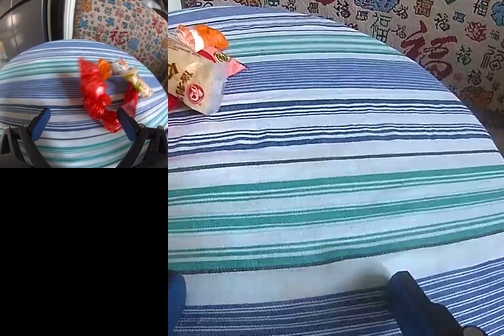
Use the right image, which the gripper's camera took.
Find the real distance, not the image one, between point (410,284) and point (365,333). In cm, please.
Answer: Somewhere around 2.8 centimetres.
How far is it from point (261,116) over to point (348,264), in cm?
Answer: Close to 11.5 centimetres.
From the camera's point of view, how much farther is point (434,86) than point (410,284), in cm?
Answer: Around 15.3 centimetres deeper.
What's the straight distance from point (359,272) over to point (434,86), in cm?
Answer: I get 19.7 centimetres.
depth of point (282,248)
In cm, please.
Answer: It's 12.6 centimetres away.
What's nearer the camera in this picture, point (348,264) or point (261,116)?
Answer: Point (348,264) is closer to the camera.
